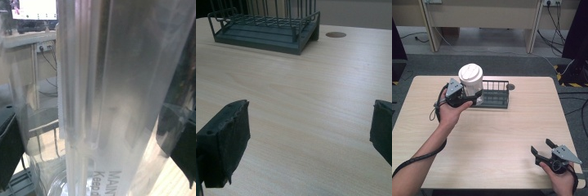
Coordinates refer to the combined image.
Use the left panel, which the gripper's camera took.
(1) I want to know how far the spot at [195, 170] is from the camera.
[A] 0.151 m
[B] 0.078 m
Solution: B
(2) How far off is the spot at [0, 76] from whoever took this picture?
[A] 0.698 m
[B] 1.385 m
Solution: B
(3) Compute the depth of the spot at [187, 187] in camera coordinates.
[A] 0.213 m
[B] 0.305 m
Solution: B
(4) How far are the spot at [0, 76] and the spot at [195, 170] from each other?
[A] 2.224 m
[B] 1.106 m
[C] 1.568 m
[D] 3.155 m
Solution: C
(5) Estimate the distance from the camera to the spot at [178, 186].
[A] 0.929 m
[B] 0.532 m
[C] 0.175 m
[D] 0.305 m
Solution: D
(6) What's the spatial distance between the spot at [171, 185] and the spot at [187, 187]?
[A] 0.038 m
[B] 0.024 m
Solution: B
